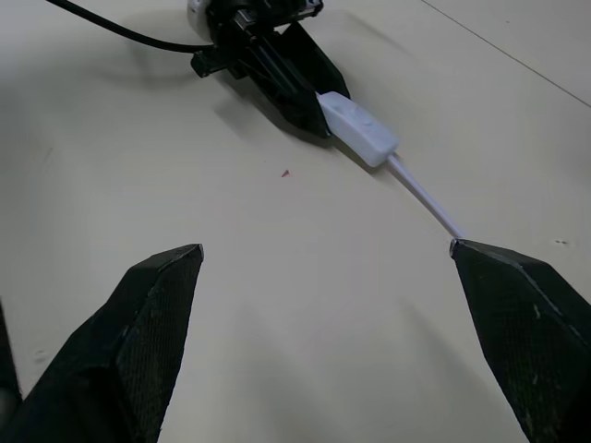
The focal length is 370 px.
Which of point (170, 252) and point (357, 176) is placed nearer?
point (170, 252)

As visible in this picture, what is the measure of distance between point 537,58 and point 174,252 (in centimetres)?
34.7

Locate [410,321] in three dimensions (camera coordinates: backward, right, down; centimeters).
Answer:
(-15.6, 5.1, 4.3)

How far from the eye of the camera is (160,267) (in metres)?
0.077

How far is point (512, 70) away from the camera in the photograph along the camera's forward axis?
291 mm

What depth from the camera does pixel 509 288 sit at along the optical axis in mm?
75

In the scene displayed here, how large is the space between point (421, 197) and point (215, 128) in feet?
0.446

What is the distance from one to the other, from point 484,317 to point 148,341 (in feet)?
0.242

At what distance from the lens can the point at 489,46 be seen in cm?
30.9

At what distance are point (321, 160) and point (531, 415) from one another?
0.581 ft

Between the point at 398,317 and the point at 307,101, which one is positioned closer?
the point at 398,317

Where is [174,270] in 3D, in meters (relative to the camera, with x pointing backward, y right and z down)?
(-0.080, -0.026, 0.011)

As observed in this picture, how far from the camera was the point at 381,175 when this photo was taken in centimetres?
22.1

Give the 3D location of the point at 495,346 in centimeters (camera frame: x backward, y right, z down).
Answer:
(-8.0, 4.5, 2.8)

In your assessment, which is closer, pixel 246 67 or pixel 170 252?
pixel 170 252

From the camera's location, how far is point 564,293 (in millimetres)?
66

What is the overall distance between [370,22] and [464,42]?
0.082 meters

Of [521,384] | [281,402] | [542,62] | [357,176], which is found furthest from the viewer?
[542,62]

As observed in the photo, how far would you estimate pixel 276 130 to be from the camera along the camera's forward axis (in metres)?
0.238

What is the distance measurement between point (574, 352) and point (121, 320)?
0.247 feet

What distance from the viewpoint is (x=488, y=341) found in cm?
8.3

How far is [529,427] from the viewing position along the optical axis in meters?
0.069

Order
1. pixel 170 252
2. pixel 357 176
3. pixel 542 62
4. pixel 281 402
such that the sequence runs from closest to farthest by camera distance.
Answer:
pixel 170 252 < pixel 281 402 < pixel 357 176 < pixel 542 62
